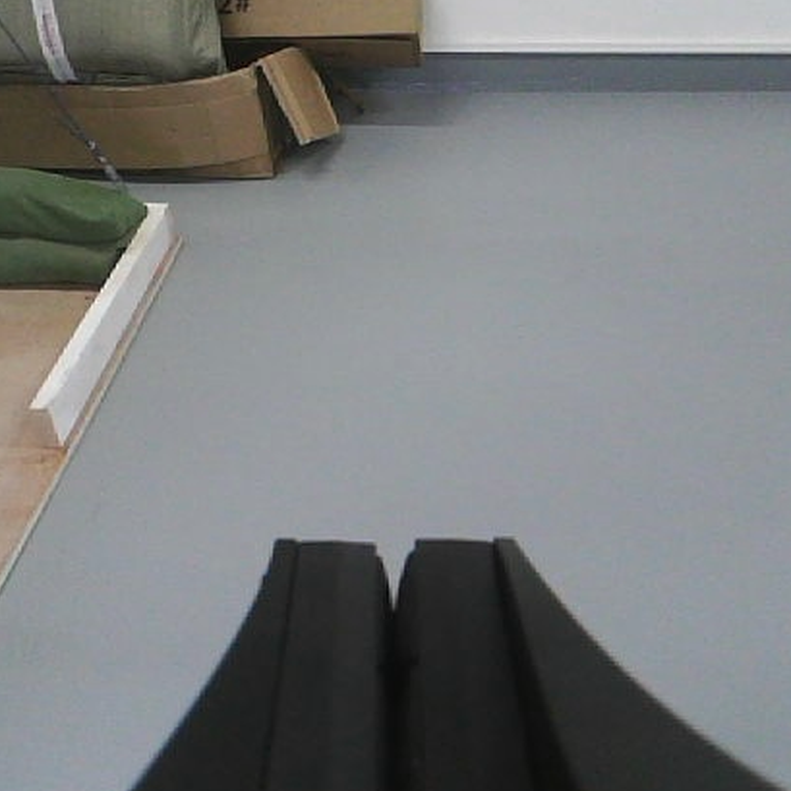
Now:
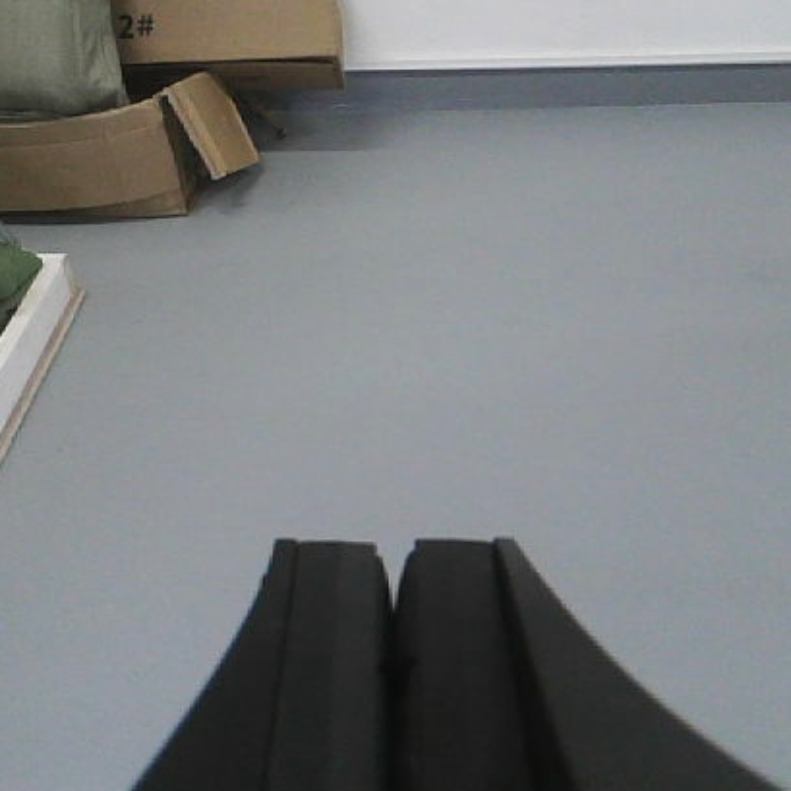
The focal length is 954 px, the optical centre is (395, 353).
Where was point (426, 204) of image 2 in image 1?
[495, 174]
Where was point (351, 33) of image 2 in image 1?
[429, 16]
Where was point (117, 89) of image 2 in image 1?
[217, 58]
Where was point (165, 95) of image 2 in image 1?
[259, 65]
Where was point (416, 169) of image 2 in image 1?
[486, 143]
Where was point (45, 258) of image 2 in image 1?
[150, 206]
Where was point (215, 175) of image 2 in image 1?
[302, 140]
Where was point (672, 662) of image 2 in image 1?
[705, 564]
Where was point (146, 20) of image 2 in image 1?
out of view
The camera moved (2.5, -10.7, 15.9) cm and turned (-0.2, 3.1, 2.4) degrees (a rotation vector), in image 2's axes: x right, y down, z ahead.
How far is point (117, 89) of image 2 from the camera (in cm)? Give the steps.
Match in image 1: (217, 58)
Lens distortion: small
Without the rotation = (217, 58) rotated by (0.2, -3.1, -2.4) degrees = (150, 60)
Parallax in x = 150 - 117 = 33 px
Pixels from centre = 150 - 395 = -245 px
Depth = (focal length · move right - pixels from centre · move ahead) / parallax = (954 · 2.5 - (-245) · 15.9) / 33 = (2385 - (-3895.5)) / 33 = 6280.5 / 33 = 190.3 cm
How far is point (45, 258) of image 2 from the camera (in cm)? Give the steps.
Match in image 1: (150, 206)
Lens distortion: small
Without the rotation = (150, 206) rotated by (0.2, -3.1, -2.4) degrees = (88, 212)
Parallax in y = 212 - 258 = -46 px
Pixels from centre = 212 - 353 = -141 px
Depth = (focal length · move down - pixels from centre · move ahead) / parallax = (954 · (-10.7) - (-141) · 15.9) / (-46) = (-10207.8 - (-2241.9)) / (-46) = -7965.9 / (-46) = 173.2 cm
